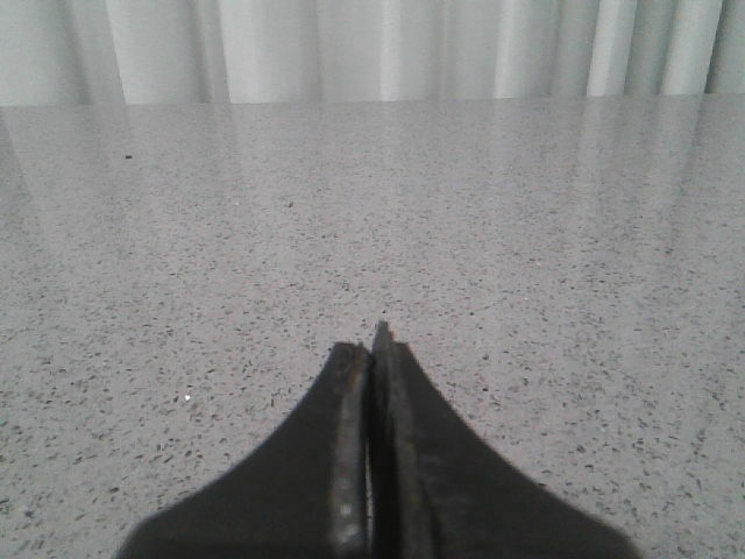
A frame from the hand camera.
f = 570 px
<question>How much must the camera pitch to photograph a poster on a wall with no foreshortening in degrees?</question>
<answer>30</answer>
